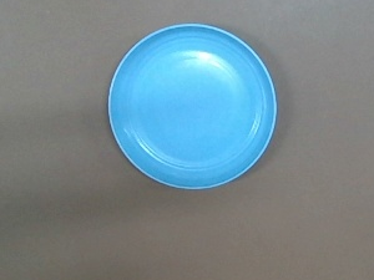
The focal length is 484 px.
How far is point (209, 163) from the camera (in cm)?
60.0
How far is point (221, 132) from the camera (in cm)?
59.5
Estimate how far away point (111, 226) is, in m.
0.627
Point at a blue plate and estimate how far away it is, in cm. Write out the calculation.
Pixel: (194, 107)
Endpoints: (133, 47), (252, 165)
Size in the image = sqrt((252 - 133)**2 + (165 - 47)**2) = 168 px
True size ~ 19.8 cm
Distance from the camera = focal length * true size / size in the image = 484 * 19.8 / 168 = 57.0 cm
